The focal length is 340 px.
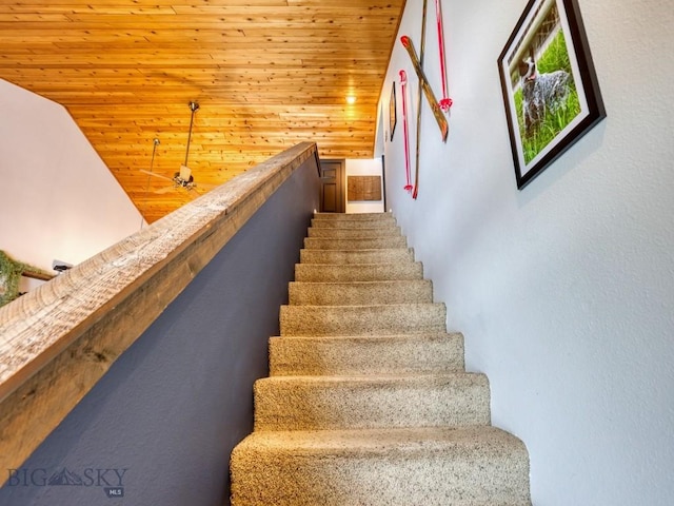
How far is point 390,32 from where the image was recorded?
3441 millimetres

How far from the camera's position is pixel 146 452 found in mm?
601

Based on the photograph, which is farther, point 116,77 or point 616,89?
point 116,77

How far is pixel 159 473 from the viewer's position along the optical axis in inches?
25.0

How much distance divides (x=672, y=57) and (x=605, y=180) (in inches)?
9.8

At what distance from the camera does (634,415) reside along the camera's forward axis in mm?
706

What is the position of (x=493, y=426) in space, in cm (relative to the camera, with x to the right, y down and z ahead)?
(58, 64, 126)

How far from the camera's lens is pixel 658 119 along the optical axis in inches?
26.1

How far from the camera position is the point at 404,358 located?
1.55 metres

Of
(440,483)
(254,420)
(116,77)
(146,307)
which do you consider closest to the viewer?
(146,307)

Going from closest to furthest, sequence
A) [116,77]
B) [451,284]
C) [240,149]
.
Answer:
[451,284]
[116,77]
[240,149]

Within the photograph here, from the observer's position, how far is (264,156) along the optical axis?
5.69 m

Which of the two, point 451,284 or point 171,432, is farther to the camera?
point 451,284

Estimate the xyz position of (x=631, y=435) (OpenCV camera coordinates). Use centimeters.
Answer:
(62, 38, 71)

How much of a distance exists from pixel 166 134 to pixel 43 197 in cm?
177

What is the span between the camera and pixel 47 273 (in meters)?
3.85

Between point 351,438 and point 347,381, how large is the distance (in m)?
0.21

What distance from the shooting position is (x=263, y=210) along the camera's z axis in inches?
59.2

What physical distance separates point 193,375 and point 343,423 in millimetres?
701

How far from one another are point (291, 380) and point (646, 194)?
3.94ft

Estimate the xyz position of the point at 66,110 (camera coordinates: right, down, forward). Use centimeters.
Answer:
(-366, -193, 461)

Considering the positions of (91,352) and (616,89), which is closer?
(91,352)

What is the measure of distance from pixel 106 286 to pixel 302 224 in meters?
2.37
